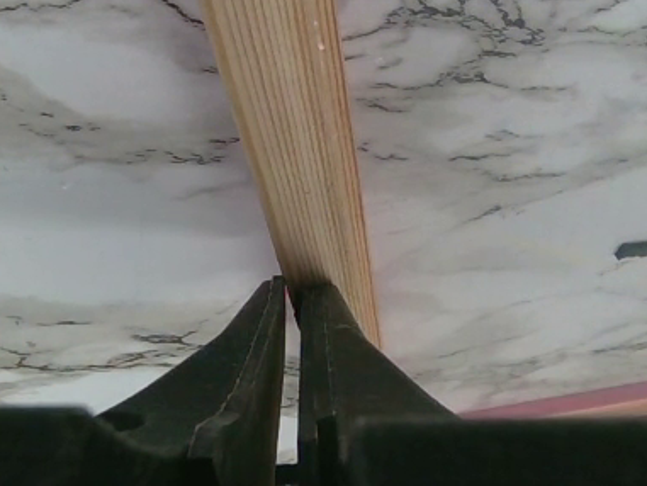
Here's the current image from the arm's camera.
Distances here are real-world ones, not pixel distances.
The straight-line distance between the spot at column 384, row 230 and the spot at column 552, row 106 is 2 inches.
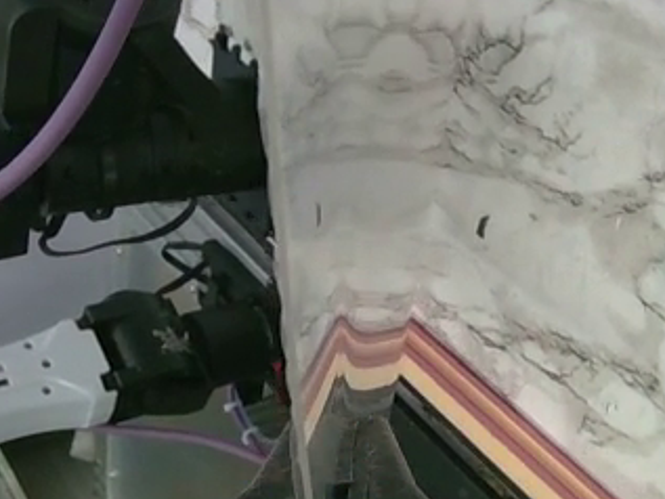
The straight-line distance between the spot at column 594, row 158 and the spot at column 552, row 141 is 1 inch.
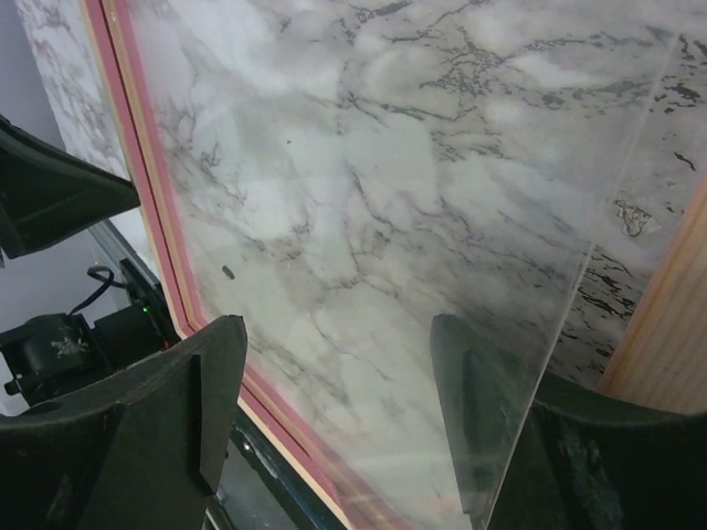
The straight-line distance between the spot at column 155, row 318 and the spot at column 103, row 475 is 18 inches.
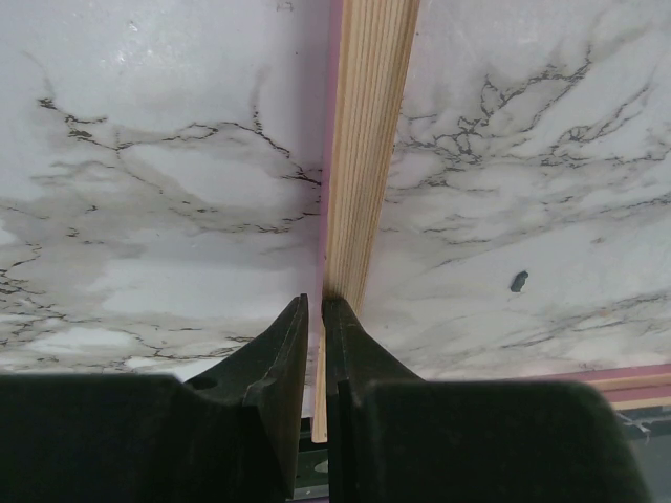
The straight-line distance between the spot at column 652, row 349 and the spot at column 550, row 248 is 6 inches.
